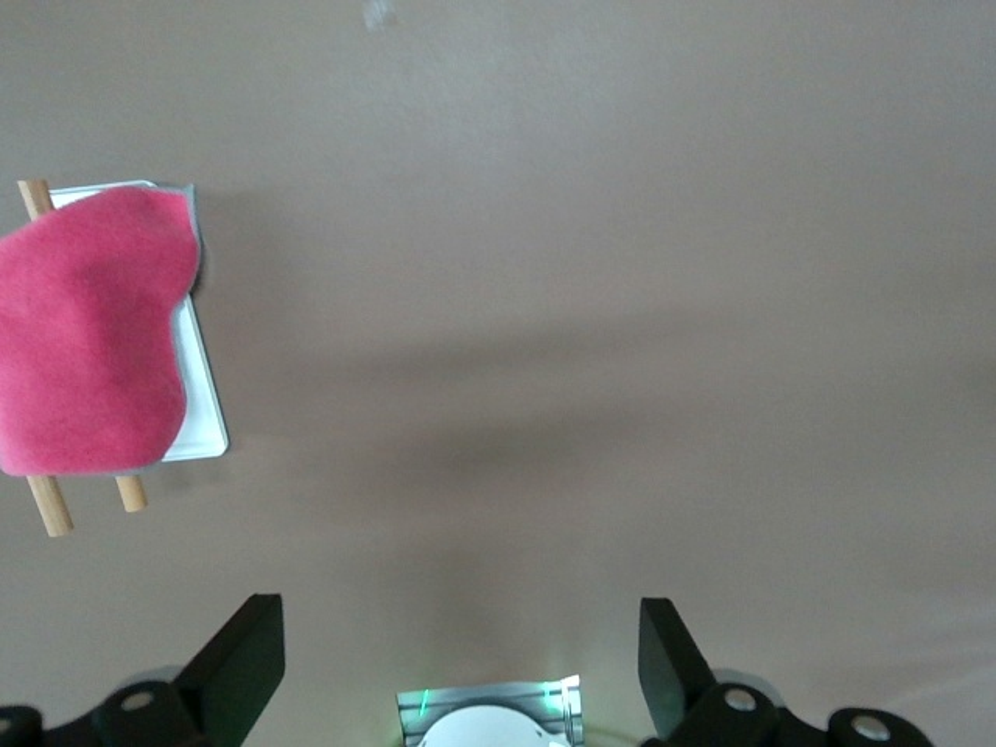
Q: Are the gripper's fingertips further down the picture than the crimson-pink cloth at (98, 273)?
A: yes
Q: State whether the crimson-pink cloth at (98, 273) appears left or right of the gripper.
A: left
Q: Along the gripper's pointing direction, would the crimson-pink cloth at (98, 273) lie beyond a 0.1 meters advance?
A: yes
